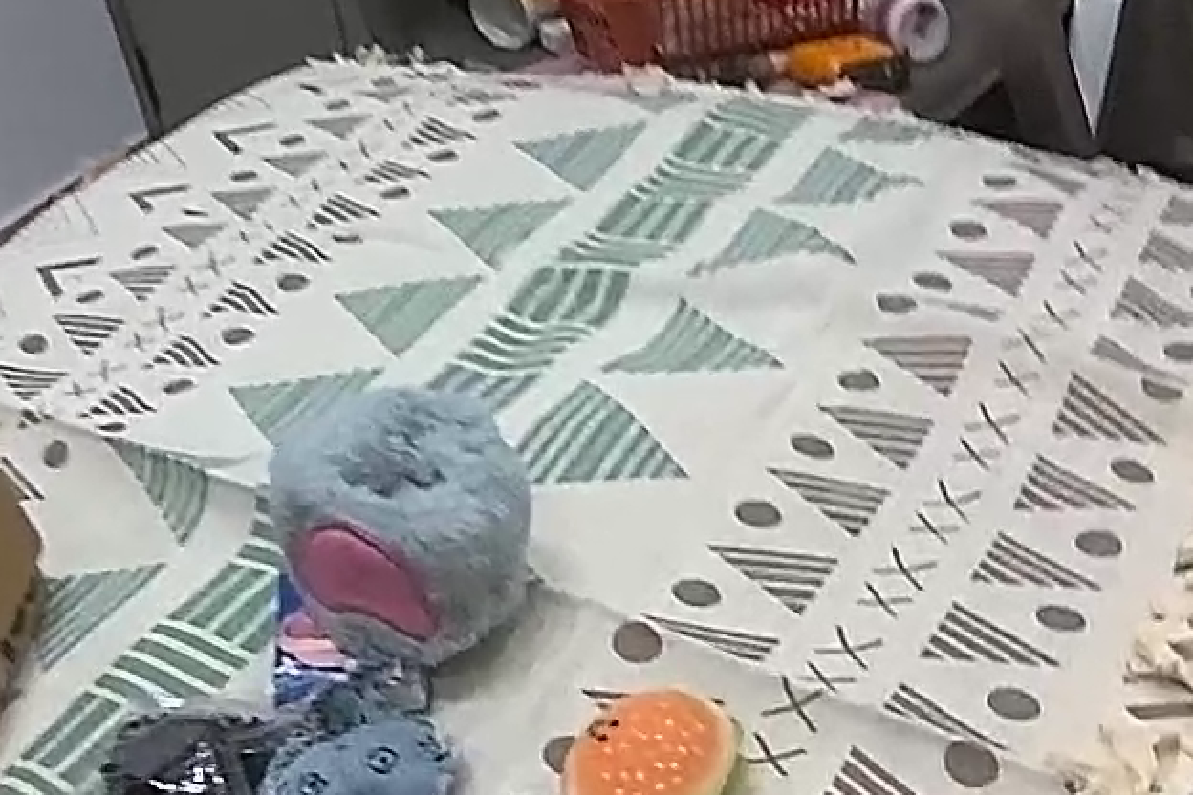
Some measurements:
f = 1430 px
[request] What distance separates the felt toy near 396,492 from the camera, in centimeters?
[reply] 47.8 cm
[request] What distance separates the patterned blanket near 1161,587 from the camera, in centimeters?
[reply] 46.0 cm
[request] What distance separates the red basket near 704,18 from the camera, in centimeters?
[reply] 83.0 cm
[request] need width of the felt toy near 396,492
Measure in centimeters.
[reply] 8.6 cm
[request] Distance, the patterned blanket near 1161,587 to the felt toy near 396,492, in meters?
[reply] 0.272 m
